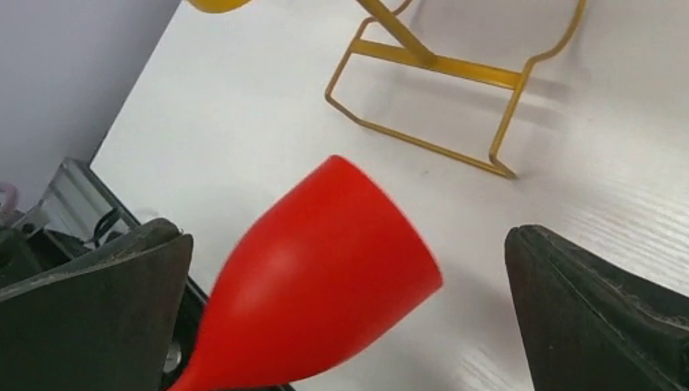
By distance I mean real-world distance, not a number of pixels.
Measured point to point, the point at (438,214) and the point at (476,281) are 57 millimeters apart.
Measured point to point, the point at (175,59) and the point at (58,187) are 238 millimeters apart.
Measured point to point, the point at (371,182) and the point at (501,367) are 184 millimeters apart.
The scene depth at the point at (371,182) is 249 millimeters.
The camera sees the point at (501,367) at a depth of 366 millimeters.
